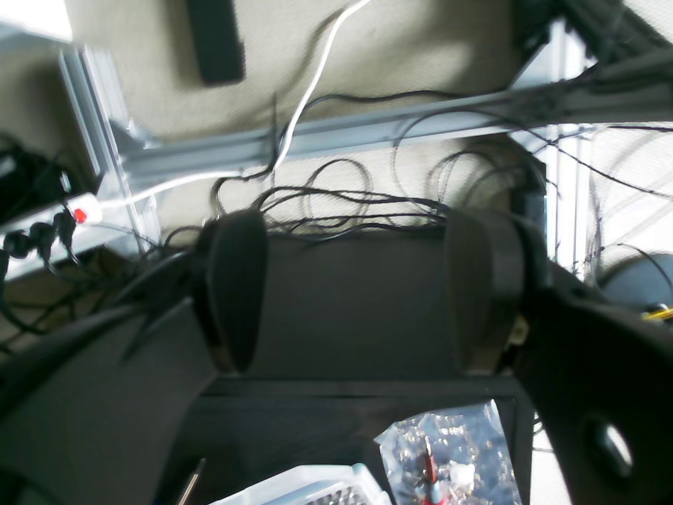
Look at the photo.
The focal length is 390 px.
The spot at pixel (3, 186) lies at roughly 782 mm from the camera.
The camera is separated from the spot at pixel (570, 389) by 71 mm.
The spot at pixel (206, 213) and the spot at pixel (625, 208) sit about 799 mm from each other.
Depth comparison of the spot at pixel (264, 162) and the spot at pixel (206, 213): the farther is the spot at pixel (206, 213).
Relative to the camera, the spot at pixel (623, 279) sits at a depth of 664 mm.
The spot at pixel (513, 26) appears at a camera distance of 583 mm.
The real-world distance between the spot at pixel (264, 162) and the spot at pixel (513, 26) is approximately 463 mm.
